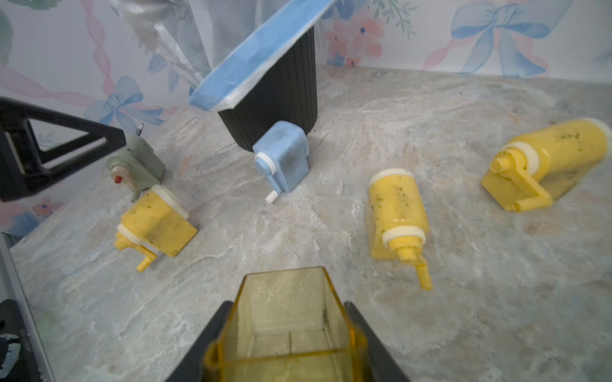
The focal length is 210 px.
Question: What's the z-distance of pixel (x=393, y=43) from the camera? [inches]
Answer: Roughly 18.5 in

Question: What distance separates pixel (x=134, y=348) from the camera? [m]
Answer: Roughly 0.256 m

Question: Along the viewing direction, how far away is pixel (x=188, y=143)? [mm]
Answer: Roughly 483 mm

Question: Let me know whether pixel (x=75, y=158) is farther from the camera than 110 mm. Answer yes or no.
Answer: Yes

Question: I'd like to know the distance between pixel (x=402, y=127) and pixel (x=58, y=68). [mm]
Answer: Roughly 689 mm

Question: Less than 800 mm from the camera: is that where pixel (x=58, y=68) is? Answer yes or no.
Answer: Yes

